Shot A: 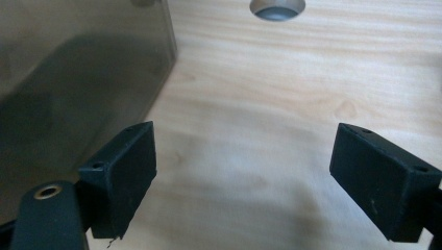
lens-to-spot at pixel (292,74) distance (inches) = 6.4
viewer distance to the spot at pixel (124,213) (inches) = 2.7
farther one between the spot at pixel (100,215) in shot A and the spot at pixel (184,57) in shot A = spot at pixel (184,57) in shot A
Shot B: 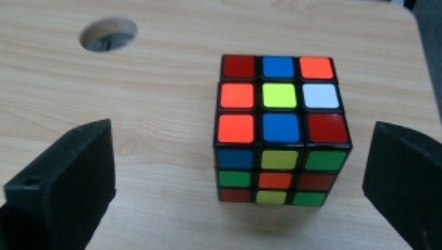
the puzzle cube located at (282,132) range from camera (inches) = 5.3
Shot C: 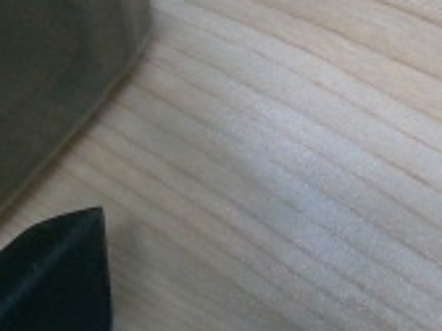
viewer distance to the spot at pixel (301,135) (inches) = 4.8
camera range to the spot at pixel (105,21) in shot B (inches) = 11.4
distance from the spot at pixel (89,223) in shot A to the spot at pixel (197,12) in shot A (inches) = 8.1
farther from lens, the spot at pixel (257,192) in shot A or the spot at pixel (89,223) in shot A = spot at pixel (257,192) in shot A
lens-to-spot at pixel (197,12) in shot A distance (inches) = 8.5
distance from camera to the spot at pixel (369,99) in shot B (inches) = 8.6
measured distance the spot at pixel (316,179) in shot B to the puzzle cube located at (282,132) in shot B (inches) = 1.3
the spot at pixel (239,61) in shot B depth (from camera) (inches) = 6.3
